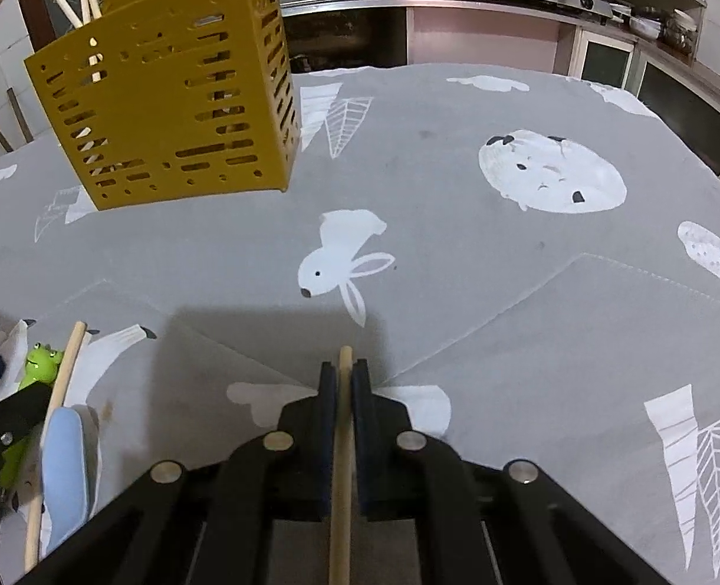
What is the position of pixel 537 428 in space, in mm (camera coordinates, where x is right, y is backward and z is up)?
(64, -114, -49)

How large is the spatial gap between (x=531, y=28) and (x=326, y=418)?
1.23m

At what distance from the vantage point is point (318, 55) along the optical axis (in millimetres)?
850

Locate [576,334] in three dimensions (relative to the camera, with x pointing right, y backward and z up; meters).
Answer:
(0.092, -0.135, -0.019)

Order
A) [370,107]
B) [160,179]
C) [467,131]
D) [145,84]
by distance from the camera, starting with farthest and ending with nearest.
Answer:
[370,107], [467,131], [160,179], [145,84]

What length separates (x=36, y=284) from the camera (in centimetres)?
16.6

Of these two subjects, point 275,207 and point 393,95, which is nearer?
point 275,207

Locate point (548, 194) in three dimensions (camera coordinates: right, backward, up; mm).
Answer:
(112, -188, 56)

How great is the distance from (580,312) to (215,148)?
0.20m

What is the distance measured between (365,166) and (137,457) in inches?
7.56

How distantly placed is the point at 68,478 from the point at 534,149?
31.6cm

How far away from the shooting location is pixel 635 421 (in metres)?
0.11

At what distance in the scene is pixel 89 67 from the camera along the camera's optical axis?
0.13m

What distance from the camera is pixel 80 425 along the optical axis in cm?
10.4

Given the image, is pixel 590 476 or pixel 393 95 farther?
pixel 393 95

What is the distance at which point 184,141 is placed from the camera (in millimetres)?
174

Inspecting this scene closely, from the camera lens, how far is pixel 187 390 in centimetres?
12.9

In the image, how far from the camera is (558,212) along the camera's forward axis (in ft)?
0.59

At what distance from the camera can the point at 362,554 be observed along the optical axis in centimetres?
9.3

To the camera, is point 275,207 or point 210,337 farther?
point 275,207

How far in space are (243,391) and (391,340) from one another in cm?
6.0

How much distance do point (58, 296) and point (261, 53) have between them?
17.7cm

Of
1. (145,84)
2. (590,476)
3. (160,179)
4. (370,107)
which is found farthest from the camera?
(370,107)
